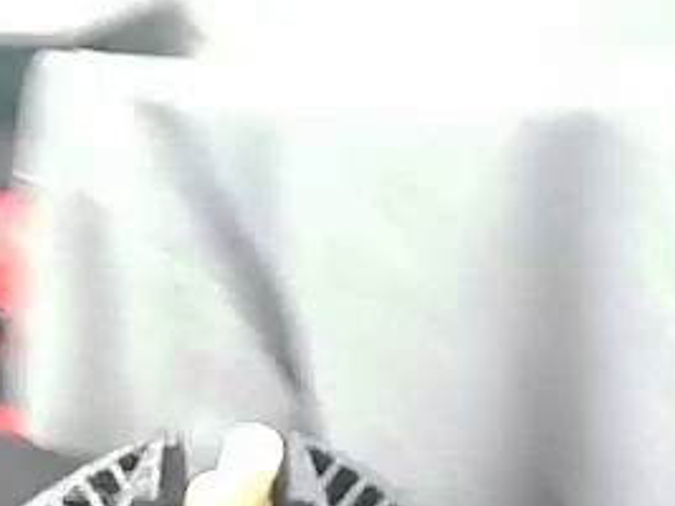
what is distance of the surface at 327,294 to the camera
70.4 cm
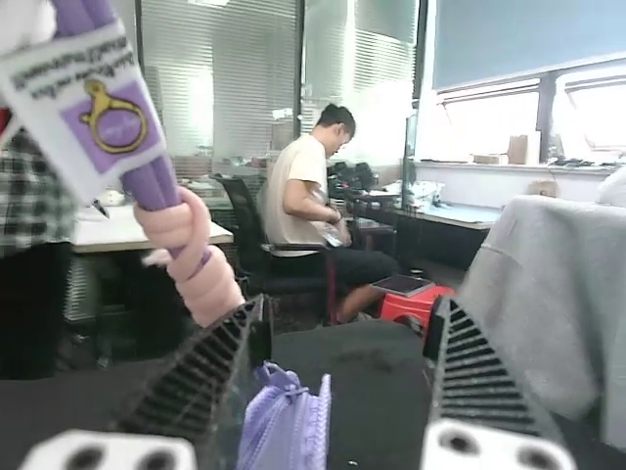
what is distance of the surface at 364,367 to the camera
54.2 cm
